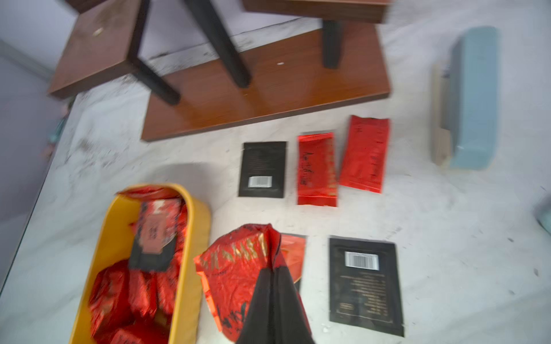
Camera distance of the surface at x=206, y=102? Roughly is fine. 378 mm
Is the surface at x=234, y=95 out past 600 mm from the camera? Write 1 for yes and 0 for no. 0
Which of the surface at x=74, y=35 and the red foil tea bag at x=236, y=268 is at the greater distance from the camera? the surface at x=74, y=35
Which lies at the greater depth: the surface at x=448, y=264 or the surface at x=255, y=179? the surface at x=255, y=179
Compute the depth of the surface at x=487, y=176 in camera coordinates. Roughly is fine. 230 mm
Depth estimate for the surface at x=369, y=263, please. Roughly is fine. 237 mm
